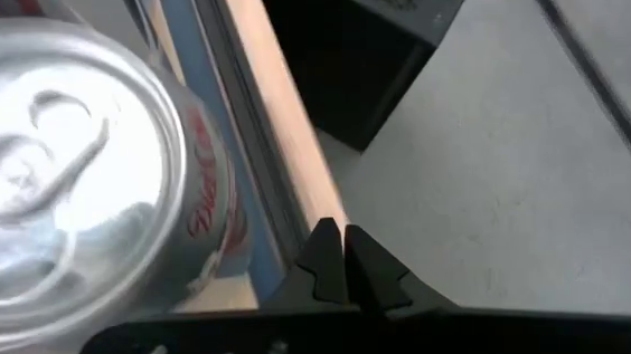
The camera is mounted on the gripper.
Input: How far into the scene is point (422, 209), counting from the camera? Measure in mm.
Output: It's roughly 1013 mm from the lens.
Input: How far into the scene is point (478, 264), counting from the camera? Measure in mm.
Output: It's roughly 973 mm from the lens.
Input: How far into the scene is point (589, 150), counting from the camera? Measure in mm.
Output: It's roughly 1136 mm from the lens.
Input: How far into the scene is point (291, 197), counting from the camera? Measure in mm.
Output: It's roughly 200 mm from the lens.
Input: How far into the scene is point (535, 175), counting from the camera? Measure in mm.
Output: It's roughly 1090 mm from the lens.
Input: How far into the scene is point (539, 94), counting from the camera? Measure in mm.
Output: It's roughly 1194 mm from the lens.
